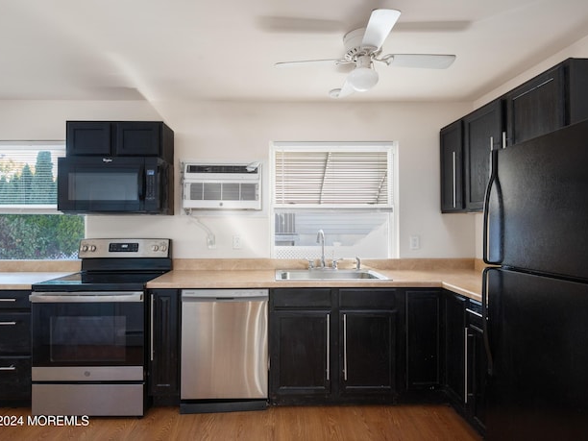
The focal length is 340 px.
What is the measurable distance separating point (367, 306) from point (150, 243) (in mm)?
1796

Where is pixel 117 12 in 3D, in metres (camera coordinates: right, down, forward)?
(-0.89, -1.05, 1.73)

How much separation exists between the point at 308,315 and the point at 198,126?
1.82 metres

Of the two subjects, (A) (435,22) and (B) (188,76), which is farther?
(B) (188,76)

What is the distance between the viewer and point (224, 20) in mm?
1792

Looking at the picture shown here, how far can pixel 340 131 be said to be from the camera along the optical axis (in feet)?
9.75

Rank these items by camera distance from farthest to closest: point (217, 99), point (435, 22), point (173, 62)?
point (217, 99) → point (173, 62) → point (435, 22)

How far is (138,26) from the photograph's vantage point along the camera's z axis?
1851 mm

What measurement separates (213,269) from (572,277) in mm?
2393

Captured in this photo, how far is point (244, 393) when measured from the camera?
7.60 ft

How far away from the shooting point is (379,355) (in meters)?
2.34

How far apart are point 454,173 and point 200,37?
2.06 meters

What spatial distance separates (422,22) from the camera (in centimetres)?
182

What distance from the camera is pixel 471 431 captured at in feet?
6.91

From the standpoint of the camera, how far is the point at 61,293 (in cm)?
222

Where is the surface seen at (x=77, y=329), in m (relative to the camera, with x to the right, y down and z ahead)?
(-1.41, 0.71, 2.23)

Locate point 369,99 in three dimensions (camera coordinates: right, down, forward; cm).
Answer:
(64, -102, 290)

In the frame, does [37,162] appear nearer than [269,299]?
No

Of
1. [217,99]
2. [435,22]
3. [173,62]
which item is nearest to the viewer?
[435,22]

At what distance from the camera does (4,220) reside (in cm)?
295

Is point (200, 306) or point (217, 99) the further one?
point (217, 99)

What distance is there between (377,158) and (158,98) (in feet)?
6.39

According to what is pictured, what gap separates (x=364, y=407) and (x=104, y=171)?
253 cm
